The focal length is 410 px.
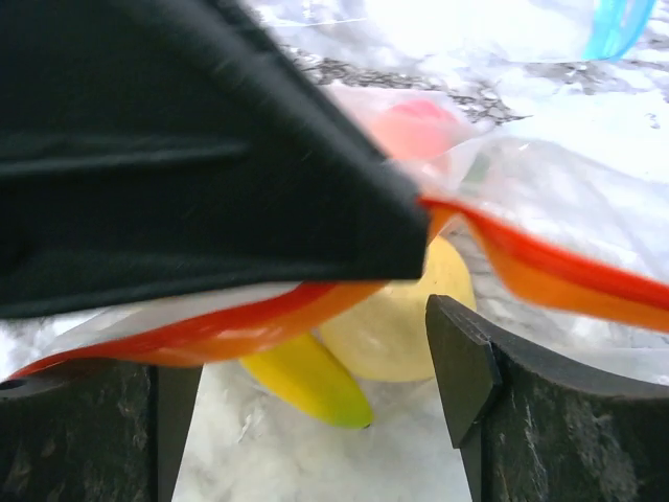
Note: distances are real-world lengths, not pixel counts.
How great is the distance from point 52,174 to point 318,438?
0.209 m

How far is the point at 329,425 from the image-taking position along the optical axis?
0.760 feet

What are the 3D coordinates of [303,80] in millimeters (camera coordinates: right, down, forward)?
(-5, -28, 66)

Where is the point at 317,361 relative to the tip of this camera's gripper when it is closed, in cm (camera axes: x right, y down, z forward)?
(-0.2, 3.3, 4.7)

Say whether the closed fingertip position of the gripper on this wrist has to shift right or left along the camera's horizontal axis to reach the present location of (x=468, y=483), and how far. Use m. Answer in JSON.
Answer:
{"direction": "right", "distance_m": 0.041}

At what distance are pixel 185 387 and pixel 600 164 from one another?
0.863 feet

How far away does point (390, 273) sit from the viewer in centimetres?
7.3

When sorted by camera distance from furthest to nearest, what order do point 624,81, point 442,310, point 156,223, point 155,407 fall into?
1. point 624,81
2. point 442,310
3. point 155,407
4. point 156,223

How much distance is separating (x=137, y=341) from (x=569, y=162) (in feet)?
0.864

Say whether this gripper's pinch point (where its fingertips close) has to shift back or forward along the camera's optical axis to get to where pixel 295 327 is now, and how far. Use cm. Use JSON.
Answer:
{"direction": "back", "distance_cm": 5.9}

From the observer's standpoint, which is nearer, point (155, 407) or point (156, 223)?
point (156, 223)

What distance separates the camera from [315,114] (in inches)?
2.41

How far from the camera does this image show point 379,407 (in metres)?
0.228

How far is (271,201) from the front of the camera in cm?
6.5

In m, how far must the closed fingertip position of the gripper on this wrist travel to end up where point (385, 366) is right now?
0.057

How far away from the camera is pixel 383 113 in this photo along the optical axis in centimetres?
31.3

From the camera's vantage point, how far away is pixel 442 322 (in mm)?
128

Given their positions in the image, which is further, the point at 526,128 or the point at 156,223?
the point at 526,128

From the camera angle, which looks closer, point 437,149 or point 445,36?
point 437,149

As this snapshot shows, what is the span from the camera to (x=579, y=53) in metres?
0.289

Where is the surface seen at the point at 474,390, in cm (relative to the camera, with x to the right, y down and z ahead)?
(3.4, 3.4, 10.2)

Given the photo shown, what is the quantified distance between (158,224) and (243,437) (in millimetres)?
211

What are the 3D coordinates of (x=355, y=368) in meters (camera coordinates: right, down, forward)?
(0.009, 0.055, 0.195)

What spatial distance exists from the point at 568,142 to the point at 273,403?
24.8 cm

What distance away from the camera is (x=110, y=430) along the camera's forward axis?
81 mm

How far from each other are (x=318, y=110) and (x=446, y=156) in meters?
0.235

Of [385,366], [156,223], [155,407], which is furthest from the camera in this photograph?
[385,366]
